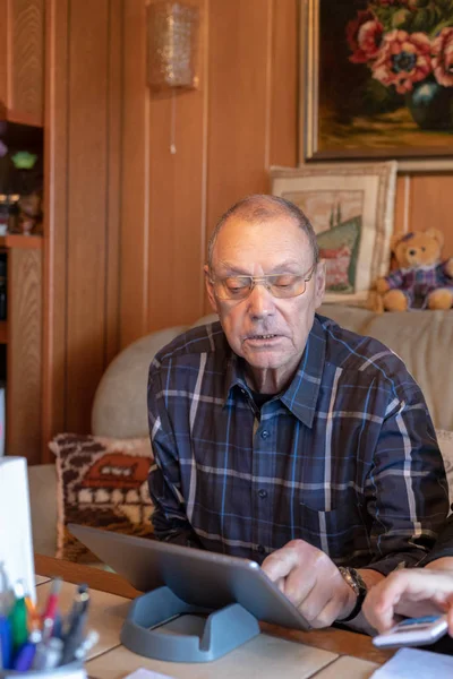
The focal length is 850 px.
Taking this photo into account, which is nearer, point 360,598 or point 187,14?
point 360,598

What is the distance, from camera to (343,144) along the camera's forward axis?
108 inches

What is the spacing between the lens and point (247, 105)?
2988mm

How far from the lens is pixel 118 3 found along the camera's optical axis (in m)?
3.18

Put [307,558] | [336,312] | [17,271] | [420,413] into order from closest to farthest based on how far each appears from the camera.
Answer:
[307,558] → [420,413] → [336,312] → [17,271]

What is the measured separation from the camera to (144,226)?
3.26 meters

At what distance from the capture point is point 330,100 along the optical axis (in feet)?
9.04

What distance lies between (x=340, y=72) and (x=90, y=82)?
0.92 meters

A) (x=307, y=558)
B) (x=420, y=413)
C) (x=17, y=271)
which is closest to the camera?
(x=307, y=558)

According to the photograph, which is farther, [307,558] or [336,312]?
[336,312]

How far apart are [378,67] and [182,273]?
103cm

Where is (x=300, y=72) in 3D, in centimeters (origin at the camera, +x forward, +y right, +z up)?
(283, 25, 89)

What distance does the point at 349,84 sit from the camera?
8.91ft

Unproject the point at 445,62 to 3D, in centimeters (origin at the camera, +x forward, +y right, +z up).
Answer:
(251, 65, 82)

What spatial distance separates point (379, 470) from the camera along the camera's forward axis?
1.33 metres

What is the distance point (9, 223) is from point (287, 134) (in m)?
1.02

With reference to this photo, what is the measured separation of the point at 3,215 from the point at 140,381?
2.93 feet

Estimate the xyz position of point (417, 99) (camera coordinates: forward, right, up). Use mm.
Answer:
(2574, 577, 728)

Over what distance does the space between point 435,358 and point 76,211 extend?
1514 millimetres

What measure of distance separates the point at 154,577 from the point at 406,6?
2093 mm

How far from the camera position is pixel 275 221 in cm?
134

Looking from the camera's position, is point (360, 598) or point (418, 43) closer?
point (360, 598)

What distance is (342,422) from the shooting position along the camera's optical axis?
4.57 feet
